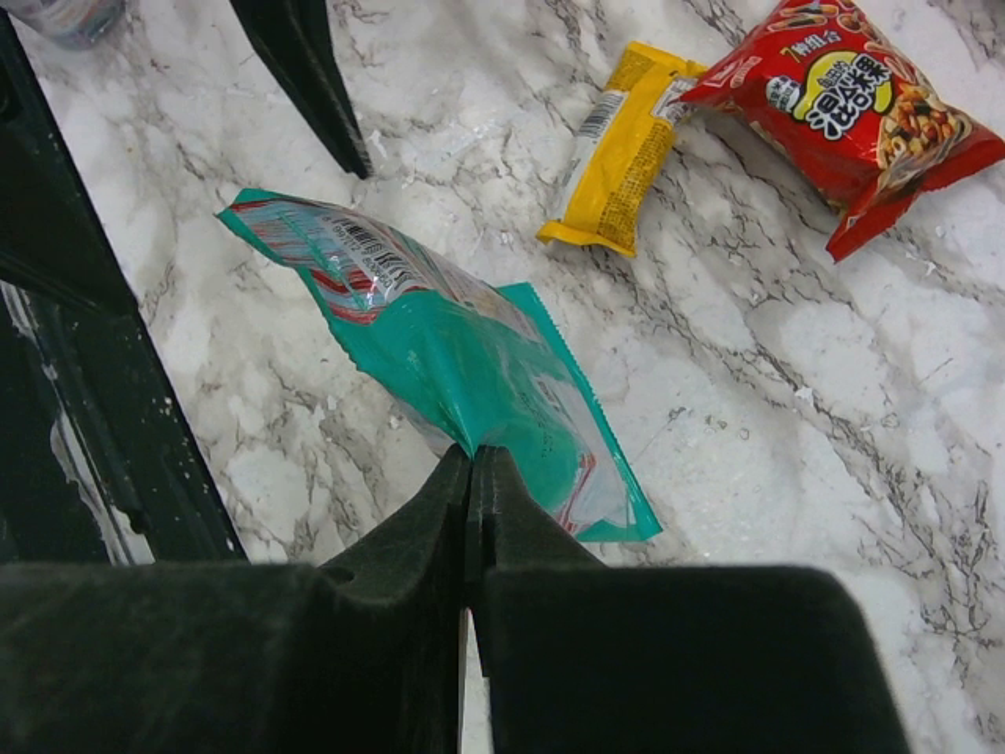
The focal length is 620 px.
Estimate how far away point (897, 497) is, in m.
0.31
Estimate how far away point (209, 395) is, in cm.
35.9
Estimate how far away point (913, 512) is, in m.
0.30
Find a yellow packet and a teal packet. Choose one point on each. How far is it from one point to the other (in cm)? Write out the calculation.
Yellow packet: at (625, 137), depth ≈ 30.9 cm
Teal packet: at (473, 357), depth ≈ 15.8 cm
Gap across the image ≈ 13.4 cm
Depth gap = 30.9 - 15.8 = 15.1 cm
Distance = √(gap across the image² + depth gap²) = √(13.4² + 15.1²) = 20.2 cm
